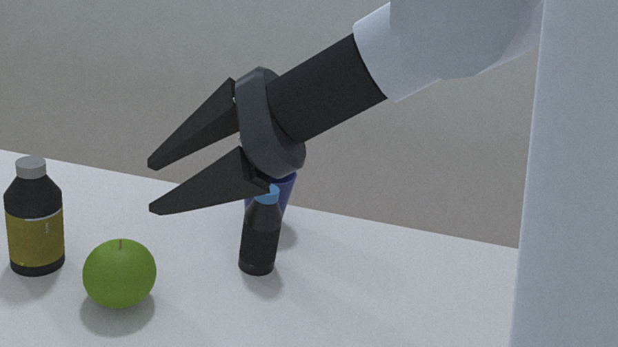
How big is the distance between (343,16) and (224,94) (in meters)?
0.691

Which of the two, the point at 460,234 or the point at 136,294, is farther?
the point at 460,234

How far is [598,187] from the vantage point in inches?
8.53

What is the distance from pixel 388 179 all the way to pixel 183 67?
0.490 m

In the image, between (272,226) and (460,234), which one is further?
(460,234)

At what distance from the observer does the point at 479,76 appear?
107.4 cm

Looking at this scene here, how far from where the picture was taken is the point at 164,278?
67.2 cm

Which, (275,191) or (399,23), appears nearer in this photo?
(399,23)

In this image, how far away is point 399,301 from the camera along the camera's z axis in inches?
27.86

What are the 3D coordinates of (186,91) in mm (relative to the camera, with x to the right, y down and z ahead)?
(-254, -171, 1143)

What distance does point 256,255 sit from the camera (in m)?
0.689

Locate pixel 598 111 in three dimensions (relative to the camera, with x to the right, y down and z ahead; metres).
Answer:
(0.110, -0.024, 0.208)

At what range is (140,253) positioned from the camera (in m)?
0.601

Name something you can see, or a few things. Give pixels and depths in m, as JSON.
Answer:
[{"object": "bottle", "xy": [261, 234], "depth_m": 0.675}]

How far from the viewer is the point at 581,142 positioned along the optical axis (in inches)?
8.47

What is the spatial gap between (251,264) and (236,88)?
0.356 metres

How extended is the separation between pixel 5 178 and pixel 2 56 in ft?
1.524

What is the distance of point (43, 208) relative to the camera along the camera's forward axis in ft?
1.977
